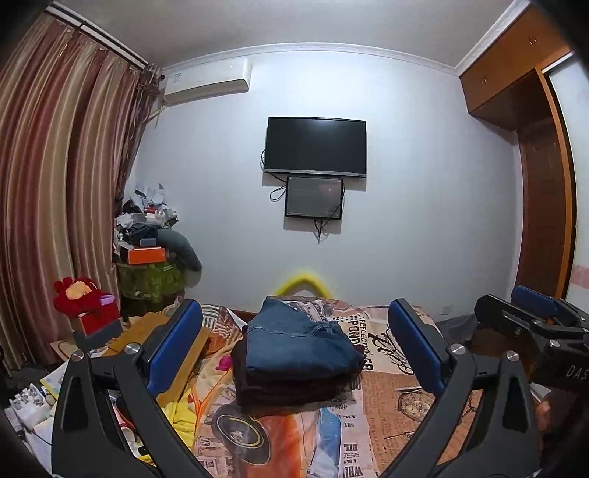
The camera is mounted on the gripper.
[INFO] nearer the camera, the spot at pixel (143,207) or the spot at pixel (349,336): The spot at pixel (349,336).
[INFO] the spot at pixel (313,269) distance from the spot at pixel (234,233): 2.1 ft.
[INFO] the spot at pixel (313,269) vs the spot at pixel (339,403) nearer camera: The spot at pixel (339,403).
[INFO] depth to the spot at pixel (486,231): 4.8 ft.
